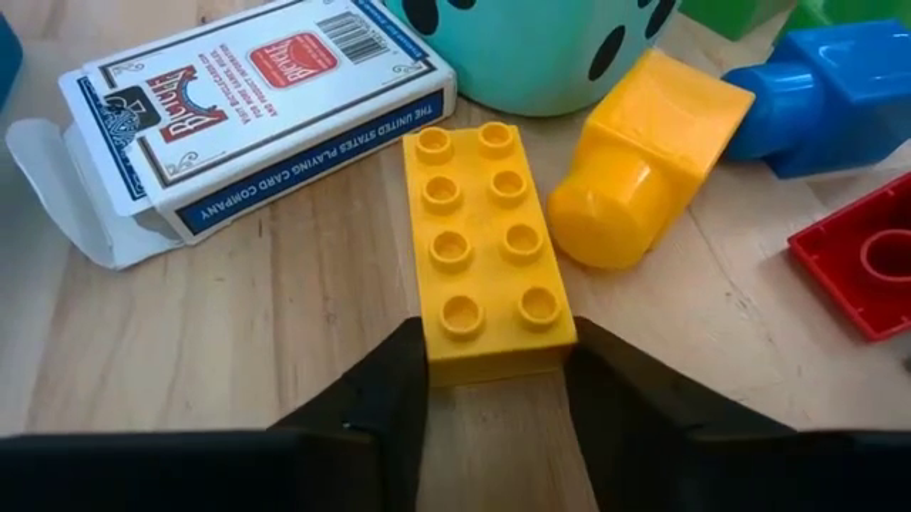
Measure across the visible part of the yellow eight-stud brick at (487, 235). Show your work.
Physical size ≈ 6.4 cm
Opposite edges: (473, 128), (506, 377)
Apparent size = √((506 − 473)² + (377 − 128)²) = 251 px
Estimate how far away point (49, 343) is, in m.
0.110
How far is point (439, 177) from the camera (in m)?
0.110
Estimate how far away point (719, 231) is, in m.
0.135
